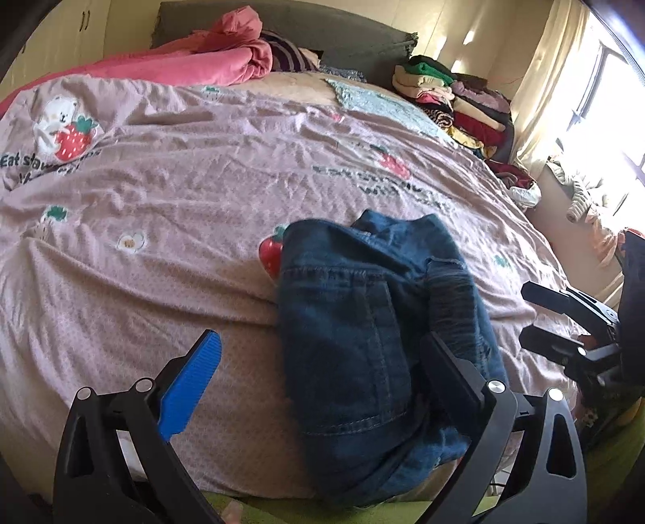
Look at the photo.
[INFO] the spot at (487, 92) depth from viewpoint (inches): 48.7
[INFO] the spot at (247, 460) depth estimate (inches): 4.3
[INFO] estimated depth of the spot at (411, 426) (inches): 4.2
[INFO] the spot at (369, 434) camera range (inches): 4.1
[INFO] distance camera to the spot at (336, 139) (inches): 15.4
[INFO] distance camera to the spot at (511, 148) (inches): 51.0
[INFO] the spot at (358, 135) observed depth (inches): 17.2
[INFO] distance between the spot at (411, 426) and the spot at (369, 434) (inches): 0.9
